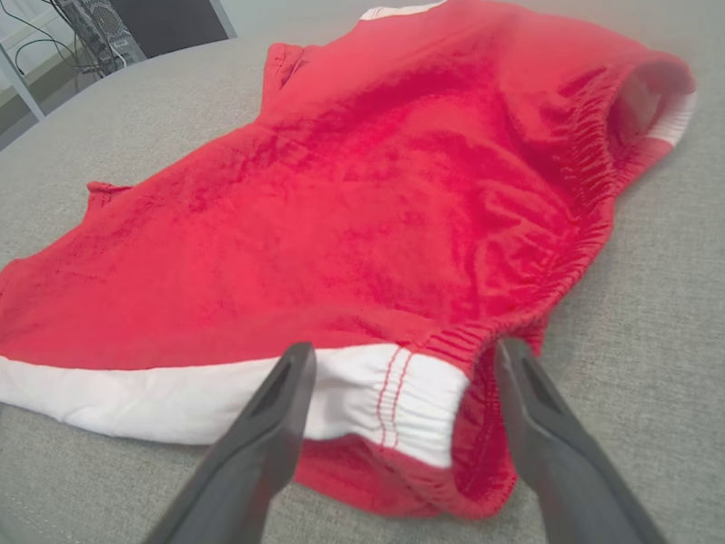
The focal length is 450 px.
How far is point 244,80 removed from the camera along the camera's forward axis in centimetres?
39.2

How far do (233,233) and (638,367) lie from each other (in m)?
0.18

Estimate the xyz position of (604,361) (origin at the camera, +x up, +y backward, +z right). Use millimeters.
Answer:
(-29, -136, 78)

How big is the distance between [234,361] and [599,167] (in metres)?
0.15

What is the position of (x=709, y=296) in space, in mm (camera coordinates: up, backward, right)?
(-7, -135, 113)

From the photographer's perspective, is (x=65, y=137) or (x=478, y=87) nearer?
(x=478, y=87)

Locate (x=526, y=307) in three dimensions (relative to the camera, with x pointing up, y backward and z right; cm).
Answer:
(-1.1, -13.8, 5.2)

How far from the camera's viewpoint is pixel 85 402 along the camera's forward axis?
0.20 metres

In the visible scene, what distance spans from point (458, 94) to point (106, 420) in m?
0.22

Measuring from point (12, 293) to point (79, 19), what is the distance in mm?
1235

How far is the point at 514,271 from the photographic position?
0.15 metres

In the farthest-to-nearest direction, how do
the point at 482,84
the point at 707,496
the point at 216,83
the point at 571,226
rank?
1. the point at 216,83
2. the point at 482,84
3. the point at 571,226
4. the point at 707,496

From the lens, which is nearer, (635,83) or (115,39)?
(635,83)

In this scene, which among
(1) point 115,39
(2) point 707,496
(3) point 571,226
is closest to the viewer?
(2) point 707,496

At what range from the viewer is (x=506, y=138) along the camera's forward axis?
195 millimetres

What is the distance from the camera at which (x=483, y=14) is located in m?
0.24

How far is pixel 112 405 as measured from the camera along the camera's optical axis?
188 mm

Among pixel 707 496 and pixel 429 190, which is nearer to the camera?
pixel 707 496

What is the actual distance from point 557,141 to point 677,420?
10.8cm

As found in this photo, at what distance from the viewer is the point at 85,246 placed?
0.828 ft

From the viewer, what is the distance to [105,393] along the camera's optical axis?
0.19m

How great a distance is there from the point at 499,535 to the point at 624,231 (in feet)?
0.38

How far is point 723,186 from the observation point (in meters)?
0.16
